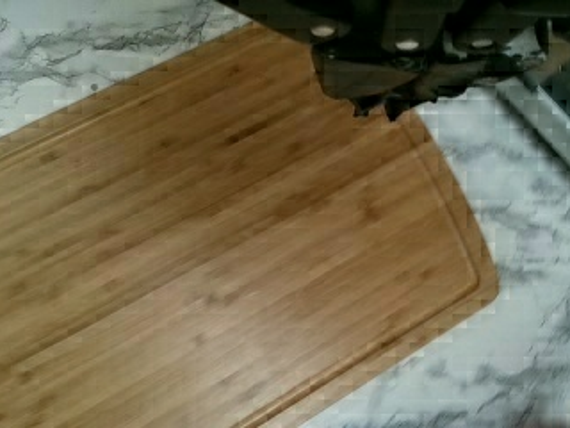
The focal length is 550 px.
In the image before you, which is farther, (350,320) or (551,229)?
(551,229)

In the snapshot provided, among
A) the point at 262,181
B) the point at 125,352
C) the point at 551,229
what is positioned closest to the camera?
the point at 125,352

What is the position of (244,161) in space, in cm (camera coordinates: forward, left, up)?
(43.6, 3.2, 4.2)

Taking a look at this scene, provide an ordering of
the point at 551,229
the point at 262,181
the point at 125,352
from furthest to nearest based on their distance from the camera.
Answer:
the point at 551,229 → the point at 262,181 → the point at 125,352

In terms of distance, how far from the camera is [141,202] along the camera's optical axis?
0.421 metres

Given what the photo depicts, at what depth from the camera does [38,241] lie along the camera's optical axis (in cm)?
40.8

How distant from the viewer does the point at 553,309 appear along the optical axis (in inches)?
17.87

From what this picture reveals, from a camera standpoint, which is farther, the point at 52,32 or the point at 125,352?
the point at 52,32

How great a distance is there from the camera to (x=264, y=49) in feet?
1.505

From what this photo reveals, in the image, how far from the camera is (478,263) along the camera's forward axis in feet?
1.440

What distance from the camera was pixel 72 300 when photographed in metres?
0.401

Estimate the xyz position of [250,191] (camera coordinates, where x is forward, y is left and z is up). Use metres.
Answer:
(0.431, 0.027, 0.018)

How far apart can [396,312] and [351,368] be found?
0.177 ft

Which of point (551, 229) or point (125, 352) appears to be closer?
point (125, 352)

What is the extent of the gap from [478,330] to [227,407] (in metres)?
0.207

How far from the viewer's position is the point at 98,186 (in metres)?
0.421

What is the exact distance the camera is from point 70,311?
0.399m

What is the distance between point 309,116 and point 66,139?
0.192 m

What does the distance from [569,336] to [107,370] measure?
0.363m

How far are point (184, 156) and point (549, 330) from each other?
1.072 ft

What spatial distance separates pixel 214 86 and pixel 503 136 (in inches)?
9.97

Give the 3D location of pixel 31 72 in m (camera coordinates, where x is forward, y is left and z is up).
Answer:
(0.452, 0.209, 0.117)

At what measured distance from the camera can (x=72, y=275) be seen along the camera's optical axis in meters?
0.404
